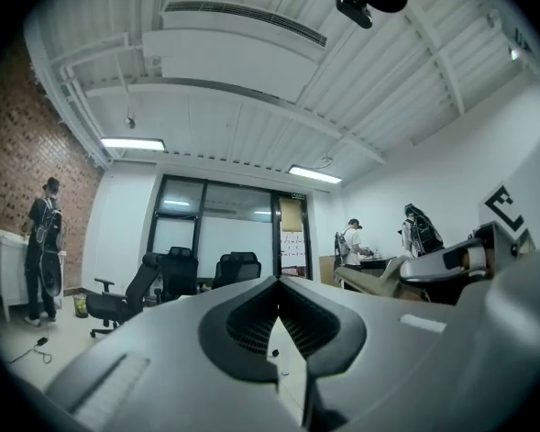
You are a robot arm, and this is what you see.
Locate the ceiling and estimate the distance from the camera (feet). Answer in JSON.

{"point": [259, 85], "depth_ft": 3.4}

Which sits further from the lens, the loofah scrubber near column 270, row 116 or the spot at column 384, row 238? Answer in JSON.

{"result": null}

